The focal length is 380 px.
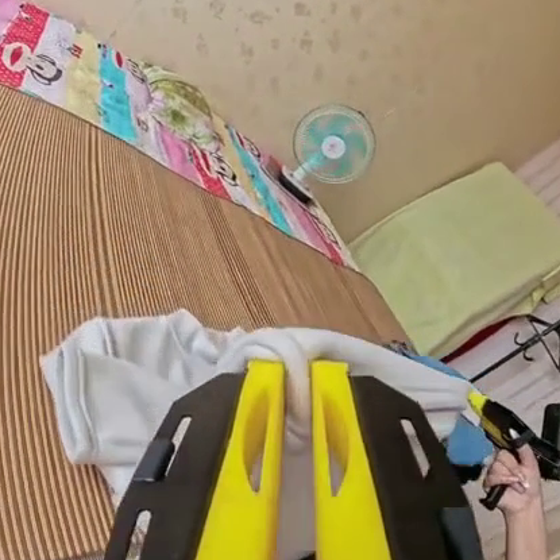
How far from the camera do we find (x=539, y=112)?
2072 millimetres

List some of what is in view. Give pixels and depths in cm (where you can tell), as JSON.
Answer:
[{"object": "white long sleeve", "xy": [116, 383]}, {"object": "striped brown mat", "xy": [56, 248], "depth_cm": 44.8}]

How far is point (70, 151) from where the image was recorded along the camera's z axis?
2.039 feet

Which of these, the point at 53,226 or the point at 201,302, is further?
the point at 201,302

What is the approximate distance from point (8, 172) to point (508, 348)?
2601mm

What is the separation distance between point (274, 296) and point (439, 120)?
5.533ft

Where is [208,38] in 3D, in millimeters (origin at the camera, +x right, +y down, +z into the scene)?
(-269, -910, 1296)

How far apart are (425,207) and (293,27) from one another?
141.4cm

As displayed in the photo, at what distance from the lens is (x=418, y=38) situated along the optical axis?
1.534m

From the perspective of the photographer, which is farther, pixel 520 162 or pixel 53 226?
pixel 520 162

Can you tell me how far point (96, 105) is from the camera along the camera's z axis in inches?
32.38

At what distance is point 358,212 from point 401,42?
103.0 centimetres

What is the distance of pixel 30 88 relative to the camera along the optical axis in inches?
25.77

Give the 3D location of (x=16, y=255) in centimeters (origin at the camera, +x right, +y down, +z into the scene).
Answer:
(-30.4, -4.3, 39.0)

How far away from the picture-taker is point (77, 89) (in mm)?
805

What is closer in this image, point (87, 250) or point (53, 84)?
point (87, 250)

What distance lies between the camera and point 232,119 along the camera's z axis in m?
1.588

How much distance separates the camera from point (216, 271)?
2.393 feet
